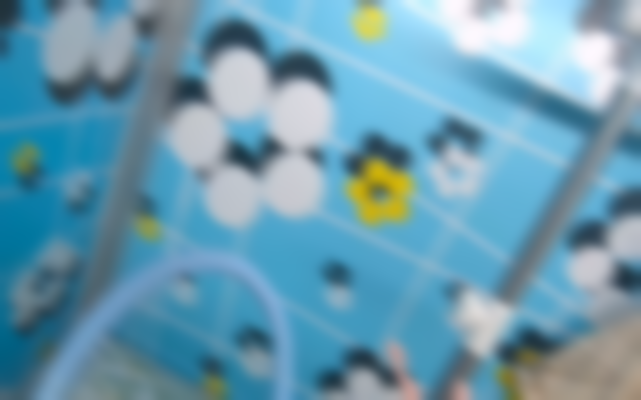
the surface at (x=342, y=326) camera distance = 0.664 m
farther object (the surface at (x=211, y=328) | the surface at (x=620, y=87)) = the surface at (x=211, y=328)
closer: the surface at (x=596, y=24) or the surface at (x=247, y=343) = the surface at (x=596, y=24)
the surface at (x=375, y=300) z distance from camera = 0.648 m
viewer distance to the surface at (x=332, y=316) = 0.661 m
